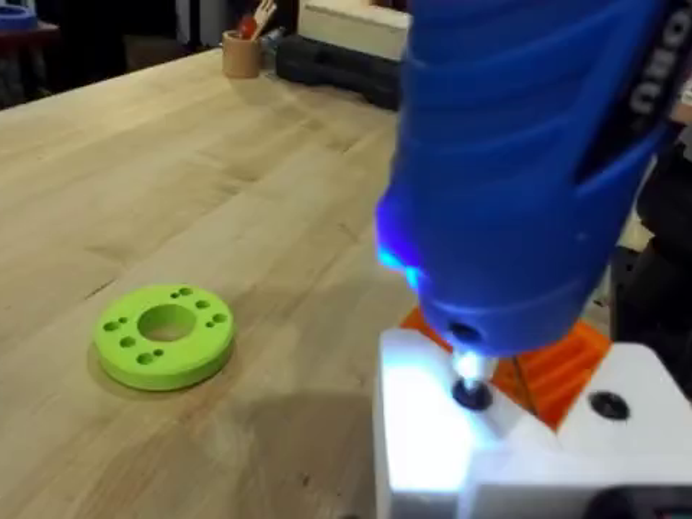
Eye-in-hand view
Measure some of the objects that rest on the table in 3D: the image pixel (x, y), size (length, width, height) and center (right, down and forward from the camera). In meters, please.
lime green plastic disc: [157, 338]; [0.085, 0.082, 0.021]; [-0.121, 0.054, 0.356] m

